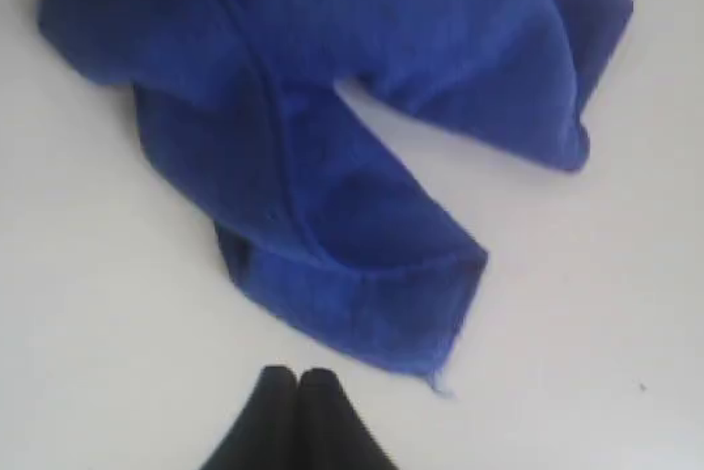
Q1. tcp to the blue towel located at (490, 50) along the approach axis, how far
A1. 11.4 centimetres

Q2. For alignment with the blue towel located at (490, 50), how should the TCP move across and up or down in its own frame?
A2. right: 6.4 centimetres / up: 5.8 centimetres

